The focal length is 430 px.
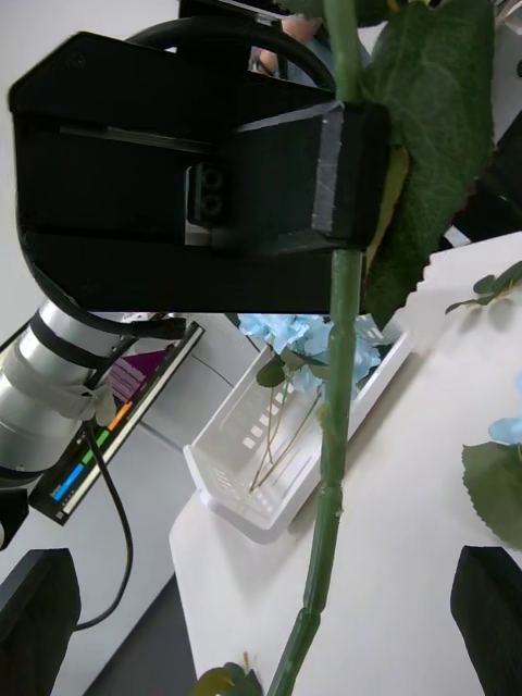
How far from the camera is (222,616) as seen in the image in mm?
565

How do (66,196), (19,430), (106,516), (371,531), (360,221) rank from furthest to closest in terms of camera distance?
1. (106,516)
2. (371,531)
3. (19,430)
4. (66,196)
5. (360,221)

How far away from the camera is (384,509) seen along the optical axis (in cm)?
45.7

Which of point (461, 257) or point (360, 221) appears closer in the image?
point (360, 221)

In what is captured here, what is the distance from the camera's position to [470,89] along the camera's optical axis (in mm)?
65

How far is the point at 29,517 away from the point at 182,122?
251.7cm

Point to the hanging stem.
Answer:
(332,436)

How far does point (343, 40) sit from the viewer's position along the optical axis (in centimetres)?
6.6

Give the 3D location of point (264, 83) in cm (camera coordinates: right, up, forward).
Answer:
(0.3, 7.2, 11.4)

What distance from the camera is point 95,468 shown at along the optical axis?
178.5 cm

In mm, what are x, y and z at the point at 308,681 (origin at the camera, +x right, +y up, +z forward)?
(49, -309, 393)

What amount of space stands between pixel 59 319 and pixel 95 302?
0.615 feet

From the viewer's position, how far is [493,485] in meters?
0.344

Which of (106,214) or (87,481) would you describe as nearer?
(106,214)

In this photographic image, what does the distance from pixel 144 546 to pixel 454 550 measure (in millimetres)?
2348

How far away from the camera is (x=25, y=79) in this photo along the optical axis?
9.7 cm

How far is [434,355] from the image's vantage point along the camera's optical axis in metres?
0.562
